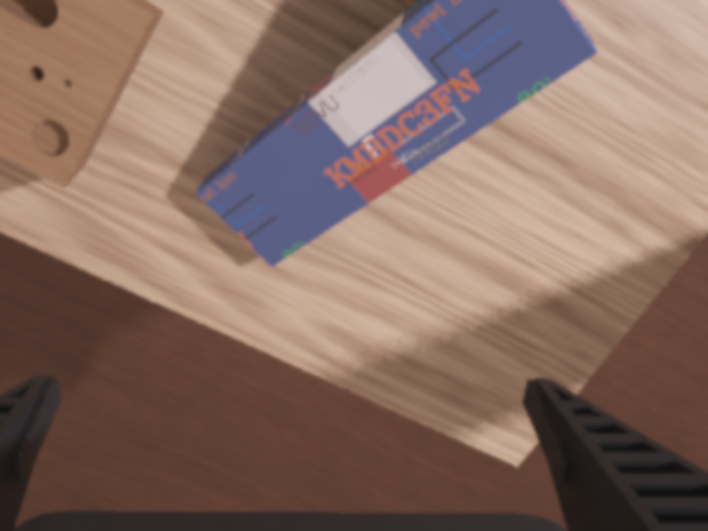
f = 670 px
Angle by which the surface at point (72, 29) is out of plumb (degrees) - 90 deg
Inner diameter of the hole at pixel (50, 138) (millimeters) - 18 mm
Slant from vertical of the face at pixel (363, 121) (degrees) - 69 deg
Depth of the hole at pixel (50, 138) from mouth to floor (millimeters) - 7 mm
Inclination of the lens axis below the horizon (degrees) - 65 deg
